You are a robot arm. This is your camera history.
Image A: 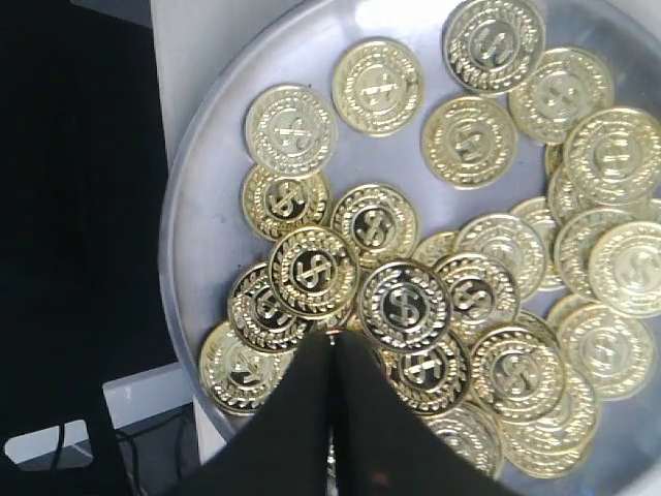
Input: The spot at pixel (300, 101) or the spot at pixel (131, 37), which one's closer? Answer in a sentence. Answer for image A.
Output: Comparing the spot at pixel (131, 37) and the spot at pixel (300, 101), the smaller distance from the camera belongs to the spot at pixel (300, 101).
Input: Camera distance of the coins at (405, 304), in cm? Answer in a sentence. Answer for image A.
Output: The distance between the camera and the coins at (405, 304) comes out to 18.7 centimetres.
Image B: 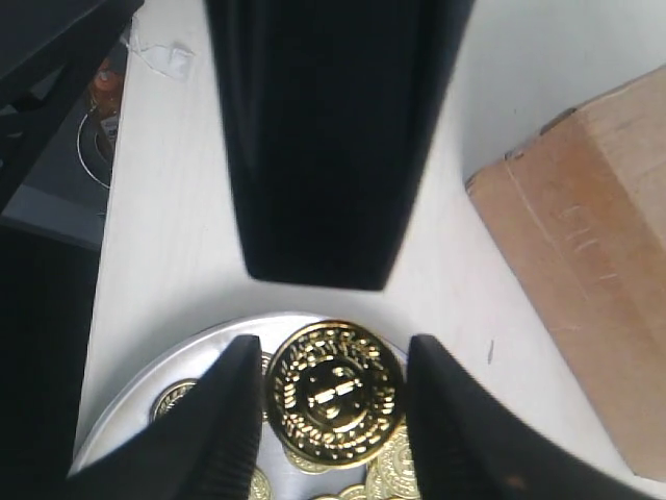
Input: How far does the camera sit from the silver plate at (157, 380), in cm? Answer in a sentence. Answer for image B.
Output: Relative to the camera, the silver plate at (157, 380) sits at a depth of 25.2 centimetres.
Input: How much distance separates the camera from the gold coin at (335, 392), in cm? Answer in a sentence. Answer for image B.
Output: The range from the camera to the gold coin at (335, 392) is 12.6 centimetres.
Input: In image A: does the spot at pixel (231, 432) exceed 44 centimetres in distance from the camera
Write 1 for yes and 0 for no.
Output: 0
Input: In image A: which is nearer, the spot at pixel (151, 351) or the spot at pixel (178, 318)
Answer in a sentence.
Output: Looking at the spot at pixel (151, 351) and the spot at pixel (178, 318), what sits nearer the lens is the spot at pixel (178, 318).
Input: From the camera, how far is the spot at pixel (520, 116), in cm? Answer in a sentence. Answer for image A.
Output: From the lens, the spot at pixel (520, 116) is about 18.8 centimetres away.
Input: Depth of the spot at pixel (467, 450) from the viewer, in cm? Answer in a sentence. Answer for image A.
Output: The distance between the lens and the spot at pixel (467, 450) is 18.7 centimetres.
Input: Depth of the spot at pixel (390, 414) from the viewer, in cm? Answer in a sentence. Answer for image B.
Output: The distance between the camera and the spot at pixel (390, 414) comes out to 12.6 centimetres.
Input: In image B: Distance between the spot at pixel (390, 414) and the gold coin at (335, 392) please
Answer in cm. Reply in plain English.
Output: Straight-line distance, the spot at pixel (390, 414) to the gold coin at (335, 392): 1.4 centimetres.
